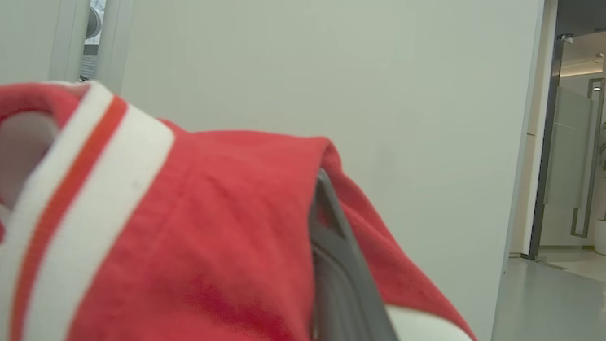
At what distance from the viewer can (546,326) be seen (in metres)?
2.262

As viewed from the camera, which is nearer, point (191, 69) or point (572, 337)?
point (191, 69)

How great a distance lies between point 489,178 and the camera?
97.8 cm

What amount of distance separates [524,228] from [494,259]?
308.9cm

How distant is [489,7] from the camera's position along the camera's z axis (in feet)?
3.001

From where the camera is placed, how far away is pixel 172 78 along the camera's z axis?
0.572 meters

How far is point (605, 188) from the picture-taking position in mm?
4104

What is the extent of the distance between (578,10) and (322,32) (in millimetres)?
4170

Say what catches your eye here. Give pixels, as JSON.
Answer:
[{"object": "jersey", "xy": [155, 276]}]

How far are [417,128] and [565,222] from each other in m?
3.962

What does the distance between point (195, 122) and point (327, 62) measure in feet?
0.859

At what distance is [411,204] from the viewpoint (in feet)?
2.793

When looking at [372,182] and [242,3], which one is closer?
[242,3]

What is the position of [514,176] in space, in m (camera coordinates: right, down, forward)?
(0.540, 0.015, 1.040)

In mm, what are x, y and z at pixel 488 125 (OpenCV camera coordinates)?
(439, -106, 957)

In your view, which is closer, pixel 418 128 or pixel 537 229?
pixel 418 128

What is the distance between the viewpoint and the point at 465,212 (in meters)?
0.946

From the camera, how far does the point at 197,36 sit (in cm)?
58.2
